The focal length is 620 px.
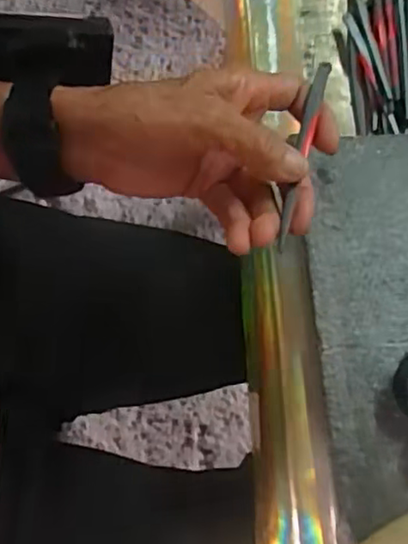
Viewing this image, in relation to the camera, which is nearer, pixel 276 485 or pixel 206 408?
pixel 276 485

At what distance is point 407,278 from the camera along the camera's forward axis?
0.361 metres

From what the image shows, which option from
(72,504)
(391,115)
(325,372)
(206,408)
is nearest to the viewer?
(325,372)

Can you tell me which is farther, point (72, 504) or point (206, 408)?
point (206, 408)

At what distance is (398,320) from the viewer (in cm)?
35.8

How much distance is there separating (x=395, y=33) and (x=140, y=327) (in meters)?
0.293

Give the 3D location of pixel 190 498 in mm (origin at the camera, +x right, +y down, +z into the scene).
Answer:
(-10, 167, 491)

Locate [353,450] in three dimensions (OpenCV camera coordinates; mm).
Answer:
(81, 95, 349)

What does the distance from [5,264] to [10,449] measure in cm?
13.2

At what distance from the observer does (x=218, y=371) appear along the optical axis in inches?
19.74

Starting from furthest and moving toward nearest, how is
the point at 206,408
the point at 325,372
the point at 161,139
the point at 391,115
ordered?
the point at 206,408
the point at 391,115
the point at 325,372
the point at 161,139

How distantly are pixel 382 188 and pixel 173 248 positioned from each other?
196mm

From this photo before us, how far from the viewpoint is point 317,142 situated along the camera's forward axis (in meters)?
0.304

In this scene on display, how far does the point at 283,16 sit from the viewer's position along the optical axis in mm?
440

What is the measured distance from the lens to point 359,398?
35.2 centimetres

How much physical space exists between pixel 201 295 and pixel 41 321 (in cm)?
12.5

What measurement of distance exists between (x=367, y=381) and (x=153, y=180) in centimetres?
16.6

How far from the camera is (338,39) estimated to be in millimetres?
436

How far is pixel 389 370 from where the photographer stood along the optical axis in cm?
35.4

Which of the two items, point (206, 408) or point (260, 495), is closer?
point (260, 495)

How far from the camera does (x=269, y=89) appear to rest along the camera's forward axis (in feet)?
0.976

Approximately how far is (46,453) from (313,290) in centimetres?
24.3

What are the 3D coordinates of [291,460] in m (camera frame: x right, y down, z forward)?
(0.057, 0.120, 0.418)
